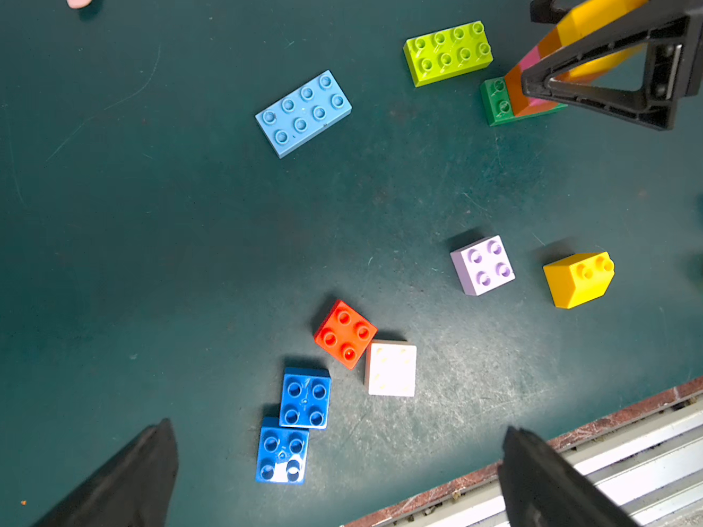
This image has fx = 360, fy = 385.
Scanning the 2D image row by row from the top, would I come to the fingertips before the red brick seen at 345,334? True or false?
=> False.
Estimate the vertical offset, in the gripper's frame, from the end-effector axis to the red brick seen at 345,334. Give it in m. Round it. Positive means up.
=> -0.07
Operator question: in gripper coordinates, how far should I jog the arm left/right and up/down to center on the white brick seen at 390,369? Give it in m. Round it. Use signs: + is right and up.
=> 0.03, -0.09
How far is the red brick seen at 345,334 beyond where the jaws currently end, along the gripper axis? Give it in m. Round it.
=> 0.13
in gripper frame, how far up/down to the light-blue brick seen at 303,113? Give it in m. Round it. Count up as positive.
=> 0.05
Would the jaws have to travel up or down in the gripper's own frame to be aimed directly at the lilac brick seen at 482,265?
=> down
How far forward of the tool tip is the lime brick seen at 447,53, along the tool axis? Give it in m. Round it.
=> 0.23
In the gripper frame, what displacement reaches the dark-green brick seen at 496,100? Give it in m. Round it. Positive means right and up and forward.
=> 0.12, 0.06, 0.22
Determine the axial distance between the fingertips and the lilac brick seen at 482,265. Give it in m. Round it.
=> 0.16
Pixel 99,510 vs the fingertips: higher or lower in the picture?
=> Lower.
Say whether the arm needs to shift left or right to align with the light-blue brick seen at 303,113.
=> left
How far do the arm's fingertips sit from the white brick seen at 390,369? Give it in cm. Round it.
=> 15
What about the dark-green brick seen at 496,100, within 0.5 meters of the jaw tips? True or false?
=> True.
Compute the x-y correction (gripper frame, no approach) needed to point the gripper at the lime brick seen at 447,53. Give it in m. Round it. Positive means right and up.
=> 0.08, 0.09
